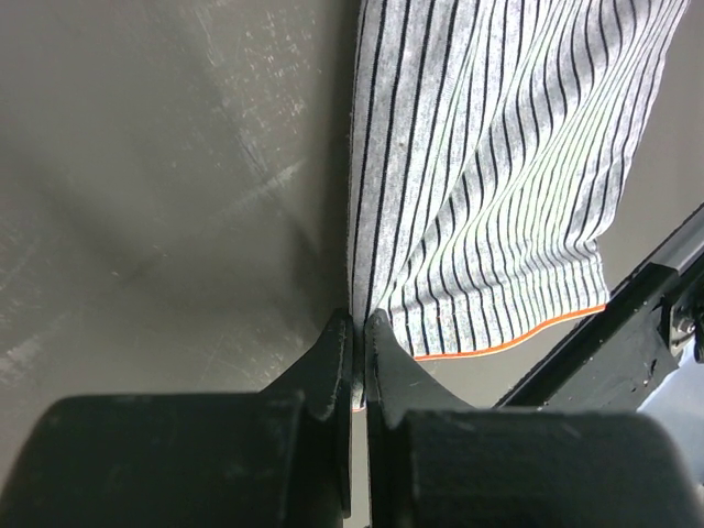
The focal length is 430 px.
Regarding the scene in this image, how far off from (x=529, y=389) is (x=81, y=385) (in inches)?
9.91

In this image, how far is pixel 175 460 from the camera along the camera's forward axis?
3.1cm

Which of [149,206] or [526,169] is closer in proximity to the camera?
[149,206]

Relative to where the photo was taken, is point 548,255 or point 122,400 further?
point 548,255

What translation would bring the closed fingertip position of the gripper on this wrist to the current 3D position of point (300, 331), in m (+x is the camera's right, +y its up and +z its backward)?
(-0.021, -0.005, -0.005)

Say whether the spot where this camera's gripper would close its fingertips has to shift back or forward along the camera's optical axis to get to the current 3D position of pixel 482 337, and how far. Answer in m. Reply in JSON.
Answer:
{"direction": "forward", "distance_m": 0.027}

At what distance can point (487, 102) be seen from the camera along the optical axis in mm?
149

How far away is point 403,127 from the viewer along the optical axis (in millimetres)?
130

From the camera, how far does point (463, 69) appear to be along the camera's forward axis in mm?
133

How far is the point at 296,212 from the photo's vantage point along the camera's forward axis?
0.136m

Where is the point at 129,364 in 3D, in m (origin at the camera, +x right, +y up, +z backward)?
(-0.067, -0.029, -0.125)

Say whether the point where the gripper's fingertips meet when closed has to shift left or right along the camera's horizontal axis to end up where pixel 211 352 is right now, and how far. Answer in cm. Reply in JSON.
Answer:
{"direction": "left", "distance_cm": 4.8}

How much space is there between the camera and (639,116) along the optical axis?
19.3 centimetres

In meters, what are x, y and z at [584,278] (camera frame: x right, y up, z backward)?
(0.111, -0.007, -0.208)

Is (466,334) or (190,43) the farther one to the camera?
(466,334)

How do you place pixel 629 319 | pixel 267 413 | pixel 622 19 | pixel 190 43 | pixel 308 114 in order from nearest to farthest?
1. pixel 267 413
2. pixel 190 43
3. pixel 308 114
4. pixel 622 19
5. pixel 629 319

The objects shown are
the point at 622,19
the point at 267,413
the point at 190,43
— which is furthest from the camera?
the point at 622,19

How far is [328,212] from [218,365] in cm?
6.2

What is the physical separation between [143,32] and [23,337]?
0.081 meters

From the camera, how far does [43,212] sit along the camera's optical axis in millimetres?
101

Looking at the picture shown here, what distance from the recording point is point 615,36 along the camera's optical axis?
0.560ft

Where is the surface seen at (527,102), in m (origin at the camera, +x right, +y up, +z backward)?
(0.064, 0.061, -0.162)

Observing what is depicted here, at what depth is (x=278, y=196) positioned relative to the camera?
131 mm

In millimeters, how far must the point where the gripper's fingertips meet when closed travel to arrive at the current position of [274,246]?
39

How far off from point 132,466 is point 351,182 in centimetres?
11.2

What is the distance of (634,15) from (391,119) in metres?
0.124
